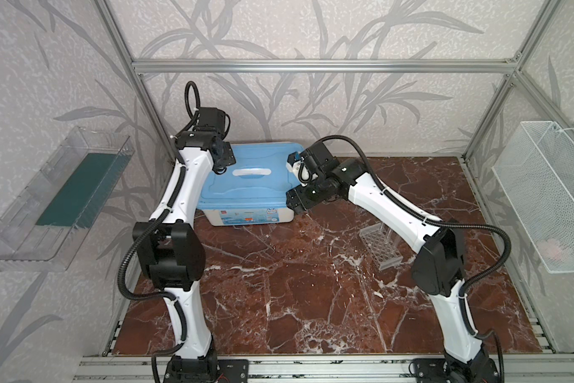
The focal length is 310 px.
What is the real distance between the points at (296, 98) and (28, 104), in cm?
71.0
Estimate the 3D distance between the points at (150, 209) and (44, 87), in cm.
53.7
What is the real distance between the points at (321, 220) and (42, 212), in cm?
72.9
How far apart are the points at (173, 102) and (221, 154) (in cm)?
51.6
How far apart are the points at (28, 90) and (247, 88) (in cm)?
57.0
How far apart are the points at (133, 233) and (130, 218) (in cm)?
56.7
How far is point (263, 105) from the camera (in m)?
1.107
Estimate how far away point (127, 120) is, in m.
0.979
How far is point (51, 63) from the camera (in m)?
0.695
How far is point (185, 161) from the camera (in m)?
0.605
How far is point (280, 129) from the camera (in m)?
1.187
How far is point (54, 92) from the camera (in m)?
0.700
